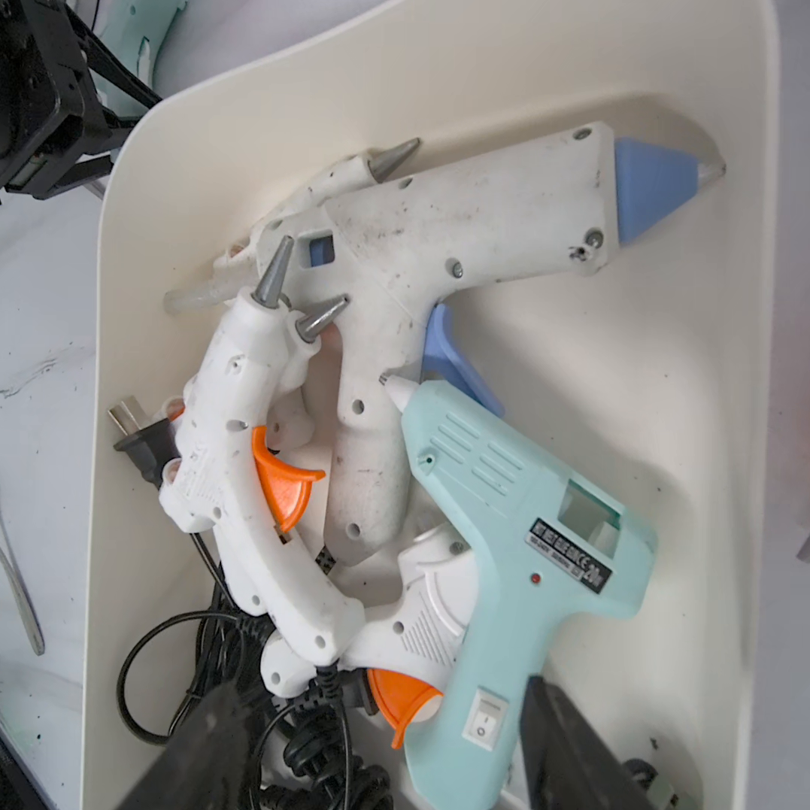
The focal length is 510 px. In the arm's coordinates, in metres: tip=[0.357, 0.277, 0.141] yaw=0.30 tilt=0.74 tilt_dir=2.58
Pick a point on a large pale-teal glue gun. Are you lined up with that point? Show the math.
Large pale-teal glue gun: pixel (563, 549)
Spot straight below the gripper: (521, 607)
Error right in the image ~ 0.012 m
Error up in the image ~ 0.018 m
Image right, in the arm's axes = (cos(yaw), sin(yaw)) = (cos(0.30), sin(0.30)) = (0.955, 0.296)
Image up, in the arm's axes = (-sin(yaw), cos(yaw)) = (-0.296, 0.955)
Move = error right * image right + error up * image up = 0.012 * (0.955, 0.296) + 0.018 * (-0.296, 0.955) = (0.006, 0.021) m
Target = tip + move = (0.357, 0.277) + (0.006, 0.021) = (0.363, 0.298) m
Distance to move = sqrt(0.006**2 + 0.021**2) = 0.022 m
Lined up (within 0.02 m)? 0.022 >= 0.02, so no
